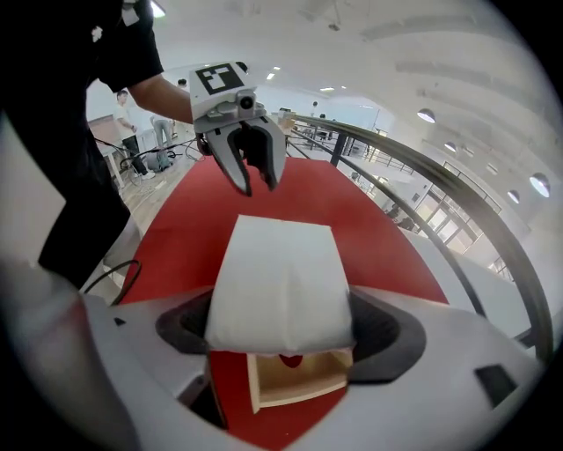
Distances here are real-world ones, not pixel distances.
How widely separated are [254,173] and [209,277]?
47.3 cm

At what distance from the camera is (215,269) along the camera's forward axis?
0.245 m

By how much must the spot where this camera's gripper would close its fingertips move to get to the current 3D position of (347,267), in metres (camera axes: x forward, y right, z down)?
(0.186, 0.167, 0.061)

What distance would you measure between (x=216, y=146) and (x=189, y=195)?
354 mm

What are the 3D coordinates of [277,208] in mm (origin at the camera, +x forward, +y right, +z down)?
(418, -14, -39)

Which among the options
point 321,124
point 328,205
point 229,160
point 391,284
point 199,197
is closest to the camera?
point 229,160

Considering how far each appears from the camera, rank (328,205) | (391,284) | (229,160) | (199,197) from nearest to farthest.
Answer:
(229,160) → (391,284) → (199,197) → (328,205)

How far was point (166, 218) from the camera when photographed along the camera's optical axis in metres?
0.312

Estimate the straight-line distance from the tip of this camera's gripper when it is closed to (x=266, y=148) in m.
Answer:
0.162

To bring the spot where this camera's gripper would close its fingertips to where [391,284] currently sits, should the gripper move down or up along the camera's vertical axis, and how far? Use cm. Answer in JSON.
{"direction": "down", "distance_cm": 11.0}

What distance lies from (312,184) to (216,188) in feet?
1.324

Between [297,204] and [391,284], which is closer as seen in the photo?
[391,284]

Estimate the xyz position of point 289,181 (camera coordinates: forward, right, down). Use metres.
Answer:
(0.572, 0.036, -0.176)

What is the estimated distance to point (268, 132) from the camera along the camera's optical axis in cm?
16.2

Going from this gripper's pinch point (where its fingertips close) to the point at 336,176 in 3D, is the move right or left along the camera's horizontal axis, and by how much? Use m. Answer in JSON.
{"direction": "right", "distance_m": 0.320}

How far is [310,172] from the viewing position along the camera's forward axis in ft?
2.251

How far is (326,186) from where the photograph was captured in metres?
0.591

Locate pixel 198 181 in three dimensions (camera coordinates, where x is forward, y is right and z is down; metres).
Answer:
(0.467, -0.333, -0.155)

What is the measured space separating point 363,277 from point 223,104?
0.421 m

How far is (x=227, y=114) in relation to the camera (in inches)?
5.28

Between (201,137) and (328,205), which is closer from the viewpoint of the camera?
(201,137)

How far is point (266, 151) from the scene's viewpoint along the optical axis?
0.163 m

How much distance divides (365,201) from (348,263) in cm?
39.3

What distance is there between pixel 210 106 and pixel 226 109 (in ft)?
0.070

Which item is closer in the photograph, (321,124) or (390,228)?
(390,228)

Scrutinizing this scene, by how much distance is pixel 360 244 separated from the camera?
1.162 ft

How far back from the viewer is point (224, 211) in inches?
14.62
